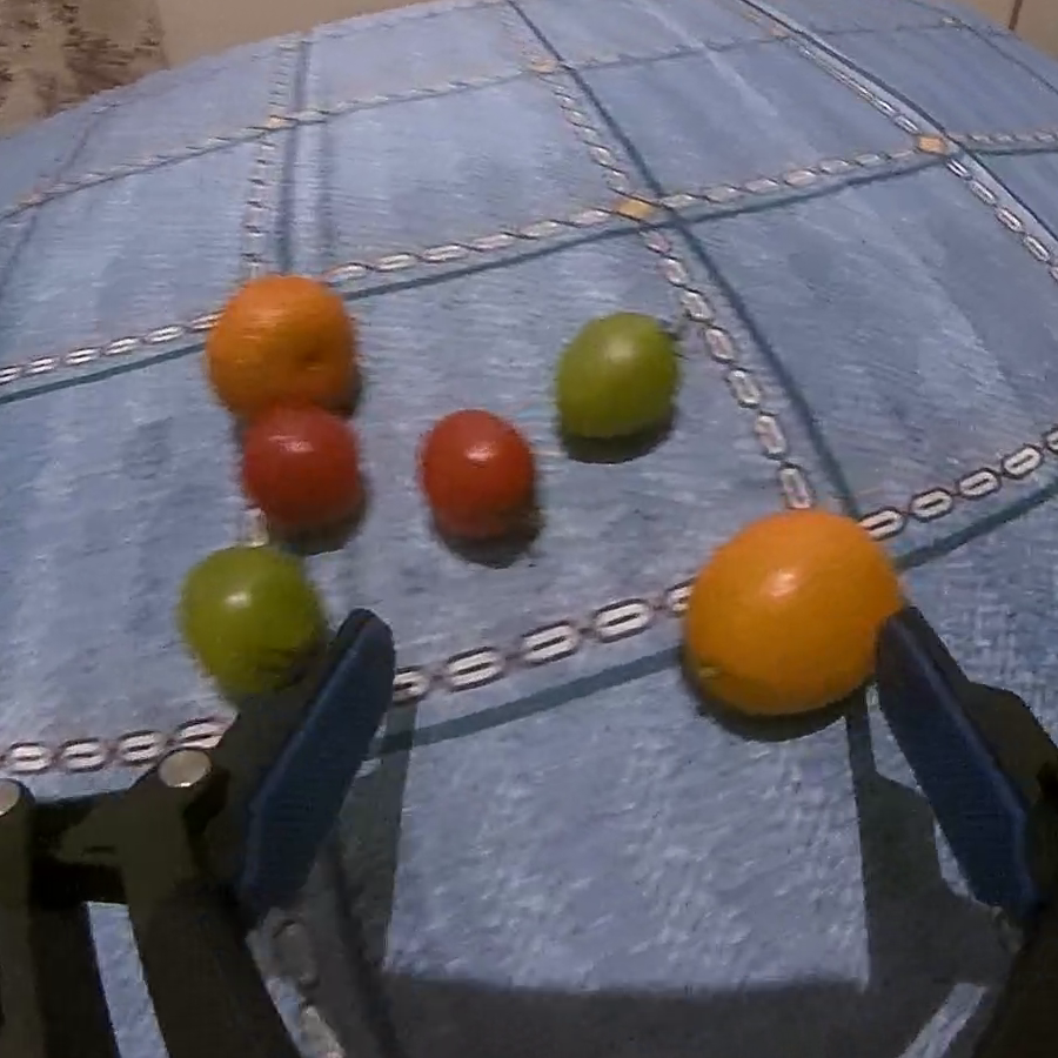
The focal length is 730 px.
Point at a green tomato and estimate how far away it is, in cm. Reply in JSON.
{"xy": [248, 605], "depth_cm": 11.8}
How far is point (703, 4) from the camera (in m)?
0.369
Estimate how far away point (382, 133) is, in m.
0.265
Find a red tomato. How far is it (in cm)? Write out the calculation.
Position in the image: (476, 462)
Edge pixels: (476, 410), (476, 538)
Size in pixels = 538 - 410 = 128 px
Physical size: about 2.6 cm
Depth = focal length * physical size / size in pixels = 730 * 2.6 / 128 = 14.8 cm
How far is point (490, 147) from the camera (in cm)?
25.6
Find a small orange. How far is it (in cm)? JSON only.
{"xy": [784, 616], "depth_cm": 11.7}
